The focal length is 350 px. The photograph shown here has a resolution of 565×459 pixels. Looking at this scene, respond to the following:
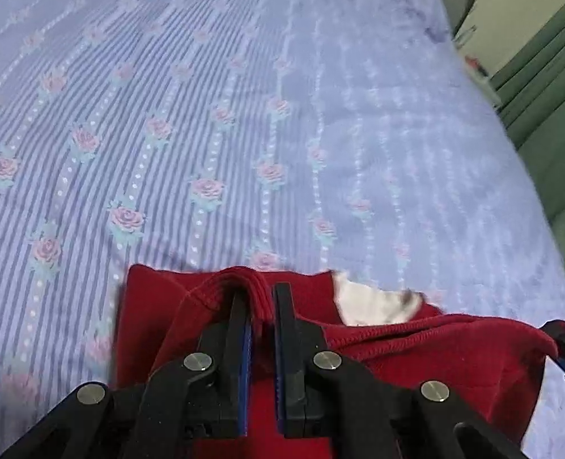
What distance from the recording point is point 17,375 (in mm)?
133

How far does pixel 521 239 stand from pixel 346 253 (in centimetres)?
46.4

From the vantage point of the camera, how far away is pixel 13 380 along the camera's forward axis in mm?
131

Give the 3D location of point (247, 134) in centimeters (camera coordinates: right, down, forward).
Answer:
(-3.0, -8.3, 29.4)

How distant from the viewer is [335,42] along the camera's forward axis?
1.634ft

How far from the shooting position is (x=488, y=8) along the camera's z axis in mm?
1474

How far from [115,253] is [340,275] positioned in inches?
6.49

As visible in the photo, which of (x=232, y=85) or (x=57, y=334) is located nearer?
(x=57, y=334)

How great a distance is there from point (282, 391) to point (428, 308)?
26.0 cm

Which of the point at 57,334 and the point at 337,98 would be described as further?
the point at 337,98

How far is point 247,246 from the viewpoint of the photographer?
244 millimetres

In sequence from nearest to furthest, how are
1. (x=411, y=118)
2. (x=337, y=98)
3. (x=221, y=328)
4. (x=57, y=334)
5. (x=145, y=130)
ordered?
(x=221, y=328), (x=57, y=334), (x=145, y=130), (x=337, y=98), (x=411, y=118)

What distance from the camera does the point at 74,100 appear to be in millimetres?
219

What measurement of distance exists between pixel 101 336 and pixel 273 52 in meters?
0.362

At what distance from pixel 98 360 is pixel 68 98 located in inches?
7.55

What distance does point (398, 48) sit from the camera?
668 mm

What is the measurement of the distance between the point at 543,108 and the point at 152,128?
199.2 cm

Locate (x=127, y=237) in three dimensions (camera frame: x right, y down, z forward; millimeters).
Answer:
(-95, 6, 201)

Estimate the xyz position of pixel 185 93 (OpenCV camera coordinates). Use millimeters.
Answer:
(-84, -119, 281)

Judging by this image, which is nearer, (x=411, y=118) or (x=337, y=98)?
(x=337, y=98)

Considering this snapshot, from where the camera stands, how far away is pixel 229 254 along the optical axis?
0.234m

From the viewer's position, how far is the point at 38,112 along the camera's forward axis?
199 mm

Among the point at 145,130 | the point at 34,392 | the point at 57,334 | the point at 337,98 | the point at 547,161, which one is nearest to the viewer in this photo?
the point at 34,392
